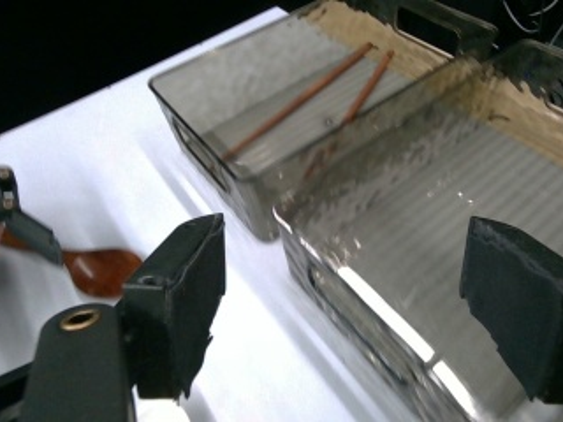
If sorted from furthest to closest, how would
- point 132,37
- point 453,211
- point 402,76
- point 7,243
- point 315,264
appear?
point 132,37
point 402,76
point 7,243
point 453,211
point 315,264

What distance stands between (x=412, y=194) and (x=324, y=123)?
11.7cm

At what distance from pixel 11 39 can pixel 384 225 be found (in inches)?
20.36

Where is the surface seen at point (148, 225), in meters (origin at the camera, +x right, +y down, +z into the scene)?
(-0.112, 0.013, 0.330)

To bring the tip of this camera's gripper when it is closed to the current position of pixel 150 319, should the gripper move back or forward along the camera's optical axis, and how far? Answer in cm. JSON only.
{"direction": "back", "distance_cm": 4.3}

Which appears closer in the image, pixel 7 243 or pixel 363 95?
pixel 7 243

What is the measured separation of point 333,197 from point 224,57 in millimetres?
179

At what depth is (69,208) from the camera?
0.355 meters

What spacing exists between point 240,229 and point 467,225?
0.179 metres

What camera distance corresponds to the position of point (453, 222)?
0.949 ft

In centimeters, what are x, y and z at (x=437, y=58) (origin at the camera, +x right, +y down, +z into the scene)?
(15.9, -15.5, 37.8)

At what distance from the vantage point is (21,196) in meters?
0.372

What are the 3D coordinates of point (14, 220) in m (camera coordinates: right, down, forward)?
(-0.167, 0.006, 0.249)

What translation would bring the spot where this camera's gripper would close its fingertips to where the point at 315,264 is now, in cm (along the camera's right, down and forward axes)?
(0.3, 2.1, 10.1)

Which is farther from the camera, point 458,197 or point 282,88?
point 282,88

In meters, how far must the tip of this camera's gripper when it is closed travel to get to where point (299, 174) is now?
0.162

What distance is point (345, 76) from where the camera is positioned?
415mm

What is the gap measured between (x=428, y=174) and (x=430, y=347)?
0.148m

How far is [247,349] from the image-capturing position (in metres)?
0.256

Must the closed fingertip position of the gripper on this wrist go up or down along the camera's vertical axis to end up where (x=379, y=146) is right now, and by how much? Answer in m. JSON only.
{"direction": "up", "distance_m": 0.053}

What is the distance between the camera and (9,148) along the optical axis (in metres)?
0.416

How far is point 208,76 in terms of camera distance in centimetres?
35.5

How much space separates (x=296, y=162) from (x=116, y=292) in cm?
16.2

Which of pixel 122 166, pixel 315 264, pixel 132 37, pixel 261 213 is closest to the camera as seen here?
pixel 315 264

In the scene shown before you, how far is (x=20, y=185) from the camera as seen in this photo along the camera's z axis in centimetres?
38.1

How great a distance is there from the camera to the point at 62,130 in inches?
16.68

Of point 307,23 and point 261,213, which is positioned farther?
point 307,23
